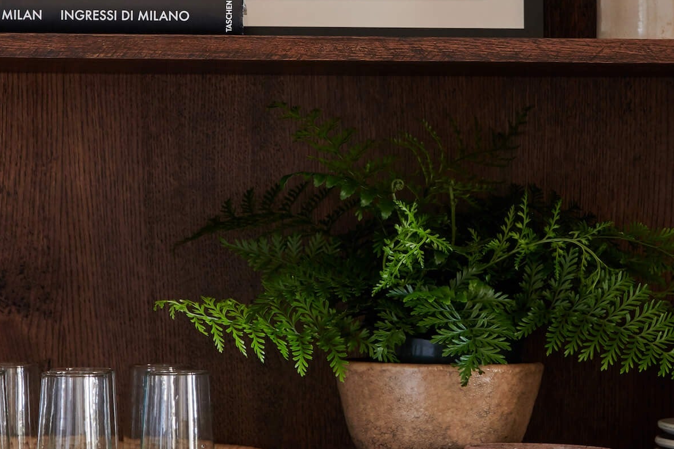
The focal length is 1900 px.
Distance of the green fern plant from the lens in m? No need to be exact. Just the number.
1.6
